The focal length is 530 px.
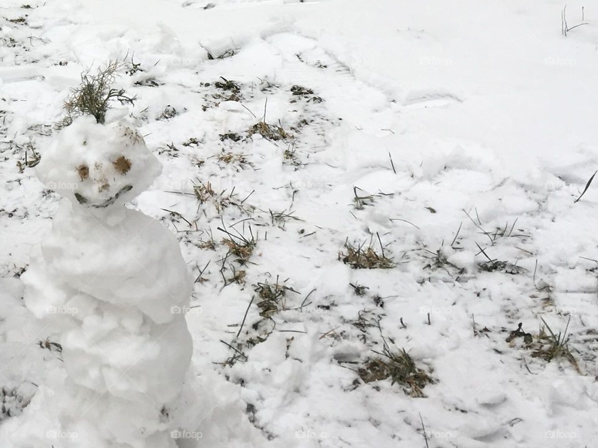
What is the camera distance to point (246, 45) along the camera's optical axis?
187 inches

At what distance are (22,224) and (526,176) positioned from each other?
9.35 feet

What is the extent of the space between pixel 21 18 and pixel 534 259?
4978mm

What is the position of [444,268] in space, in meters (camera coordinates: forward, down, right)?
(2.69, 0.22, 0.73)

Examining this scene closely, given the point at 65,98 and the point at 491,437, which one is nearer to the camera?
the point at 491,437

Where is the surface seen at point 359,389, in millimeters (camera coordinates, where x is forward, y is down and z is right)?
(2141, 664, 243)

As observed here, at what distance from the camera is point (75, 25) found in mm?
4938

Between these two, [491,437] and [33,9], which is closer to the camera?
[491,437]

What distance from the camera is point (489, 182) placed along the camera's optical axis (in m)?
3.21

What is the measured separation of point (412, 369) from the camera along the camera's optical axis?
86.0 inches

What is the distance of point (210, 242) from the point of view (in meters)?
2.75

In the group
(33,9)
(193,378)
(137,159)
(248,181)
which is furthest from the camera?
(33,9)

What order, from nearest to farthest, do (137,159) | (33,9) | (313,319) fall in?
(137,159), (313,319), (33,9)

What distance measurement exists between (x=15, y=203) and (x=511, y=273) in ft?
8.71

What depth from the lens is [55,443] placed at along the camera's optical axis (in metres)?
1.67

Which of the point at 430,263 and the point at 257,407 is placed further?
the point at 430,263

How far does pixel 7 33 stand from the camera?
475cm

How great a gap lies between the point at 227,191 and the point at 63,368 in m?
1.41

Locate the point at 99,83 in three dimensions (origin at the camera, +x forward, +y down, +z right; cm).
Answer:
(336, -88, -125)

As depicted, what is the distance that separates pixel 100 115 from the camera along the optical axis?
3.03 m

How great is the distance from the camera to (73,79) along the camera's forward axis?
397 centimetres

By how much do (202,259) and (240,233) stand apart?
0.80 ft

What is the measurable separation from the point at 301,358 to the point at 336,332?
8.6 inches
